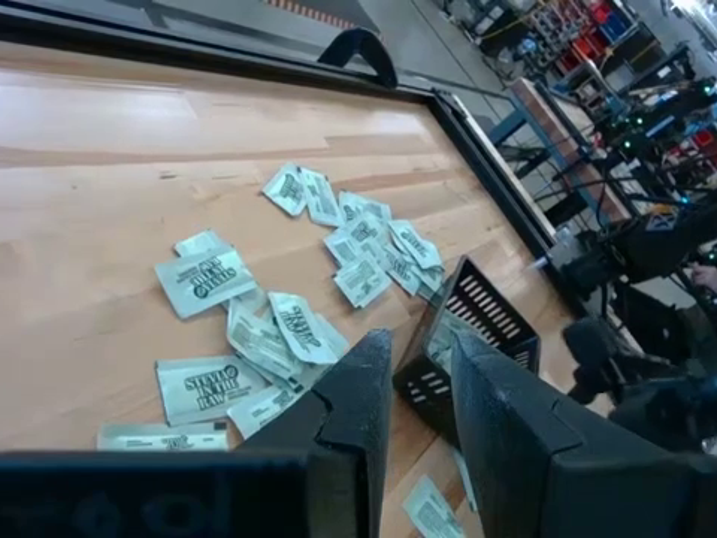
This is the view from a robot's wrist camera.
how far is the black basket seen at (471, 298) in front of gripper along the direction its pointing
Tell me briefly. 32.3 cm from the fingertips.
In the photo, does the black basket appear to the left of the hand? no
